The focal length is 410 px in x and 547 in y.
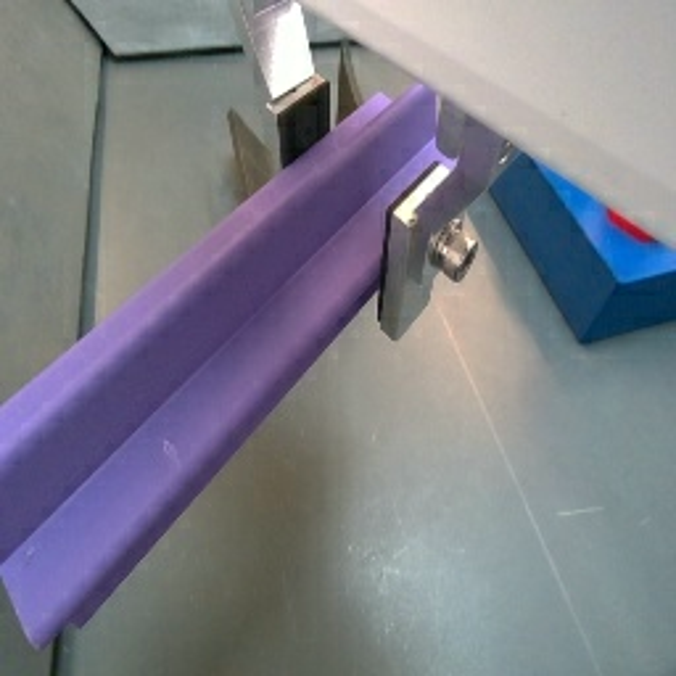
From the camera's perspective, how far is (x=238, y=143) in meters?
0.333

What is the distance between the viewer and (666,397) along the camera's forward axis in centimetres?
28.4

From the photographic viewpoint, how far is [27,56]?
0.356 metres

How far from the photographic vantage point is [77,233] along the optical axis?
1.005ft

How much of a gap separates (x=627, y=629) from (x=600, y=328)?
0.151 meters

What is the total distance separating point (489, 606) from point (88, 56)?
1.714 ft

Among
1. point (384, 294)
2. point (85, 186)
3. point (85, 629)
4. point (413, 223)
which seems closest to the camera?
point (413, 223)

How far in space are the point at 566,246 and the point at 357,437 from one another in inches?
7.52

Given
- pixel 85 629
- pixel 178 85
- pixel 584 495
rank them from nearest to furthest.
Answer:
pixel 85 629, pixel 584 495, pixel 178 85

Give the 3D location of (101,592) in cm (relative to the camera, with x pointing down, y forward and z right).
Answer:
(4.6, 9.9, -5.5)

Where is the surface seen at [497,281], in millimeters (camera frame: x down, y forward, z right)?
(-34, 328, 134)

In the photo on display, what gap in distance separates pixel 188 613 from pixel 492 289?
0.267m

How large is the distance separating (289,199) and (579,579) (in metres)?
0.219

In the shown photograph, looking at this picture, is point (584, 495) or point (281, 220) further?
point (584, 495)

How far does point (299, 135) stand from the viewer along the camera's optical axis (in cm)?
14.4

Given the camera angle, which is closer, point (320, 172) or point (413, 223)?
point (413, 223)

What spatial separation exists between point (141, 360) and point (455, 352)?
0.755 feet

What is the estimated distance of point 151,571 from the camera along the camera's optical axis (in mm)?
212

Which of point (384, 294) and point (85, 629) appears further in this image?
point (85, 629)

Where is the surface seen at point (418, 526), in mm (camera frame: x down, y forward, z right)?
(80, 232, 50)

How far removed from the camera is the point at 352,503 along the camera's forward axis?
0.236 m

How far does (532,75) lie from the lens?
61 mm

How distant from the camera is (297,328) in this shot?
4.95 inches
